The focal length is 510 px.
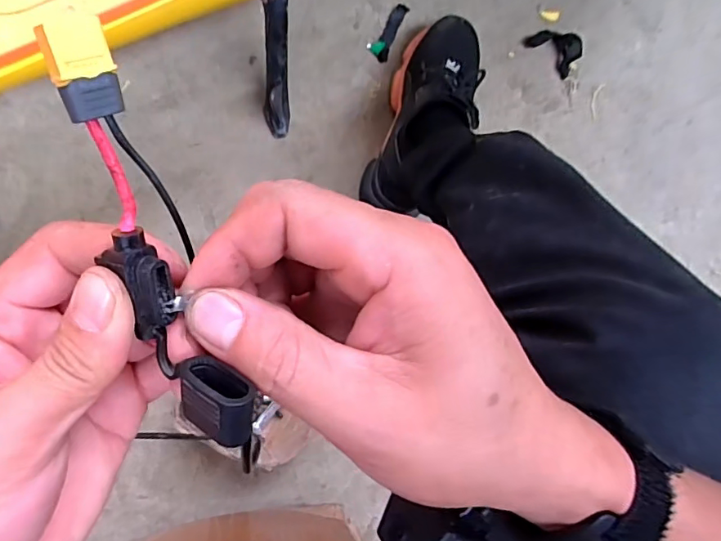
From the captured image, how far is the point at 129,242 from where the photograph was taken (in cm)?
13.5

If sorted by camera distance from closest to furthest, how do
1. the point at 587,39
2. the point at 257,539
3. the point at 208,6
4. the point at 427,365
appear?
the point at 427,365 < the point at 208,6 < the point at 257,539 < the point at 587,39

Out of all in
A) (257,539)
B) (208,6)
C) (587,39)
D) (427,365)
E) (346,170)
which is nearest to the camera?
(427,365)

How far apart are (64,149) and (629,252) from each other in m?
0.586

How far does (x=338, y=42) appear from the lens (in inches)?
27.51

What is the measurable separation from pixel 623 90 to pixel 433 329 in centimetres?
82.4

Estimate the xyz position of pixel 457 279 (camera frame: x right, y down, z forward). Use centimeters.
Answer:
(2.4, 0.2, 14.0)

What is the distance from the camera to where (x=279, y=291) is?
0.170 meters

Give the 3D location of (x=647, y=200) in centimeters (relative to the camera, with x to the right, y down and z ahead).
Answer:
(41.1, -10.1, 83.5)

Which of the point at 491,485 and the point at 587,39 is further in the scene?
the point at 587,39

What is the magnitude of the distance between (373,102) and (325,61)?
0.277ft

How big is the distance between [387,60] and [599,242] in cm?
44.7

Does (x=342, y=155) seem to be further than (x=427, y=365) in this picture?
Yes

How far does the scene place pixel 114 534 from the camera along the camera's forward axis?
1.839 ft

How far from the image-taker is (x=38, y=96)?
0.566 metres

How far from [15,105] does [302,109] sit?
1.160 ft

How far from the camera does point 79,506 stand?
0.161m

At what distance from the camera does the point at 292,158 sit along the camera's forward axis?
25.88 inches

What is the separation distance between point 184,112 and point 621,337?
0.540m

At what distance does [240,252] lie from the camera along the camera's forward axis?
14.4cm

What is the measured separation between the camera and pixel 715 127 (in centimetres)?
85.3

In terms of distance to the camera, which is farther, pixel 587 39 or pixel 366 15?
pixel 587 39

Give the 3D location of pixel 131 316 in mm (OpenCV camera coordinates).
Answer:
(-66, 13, 137)
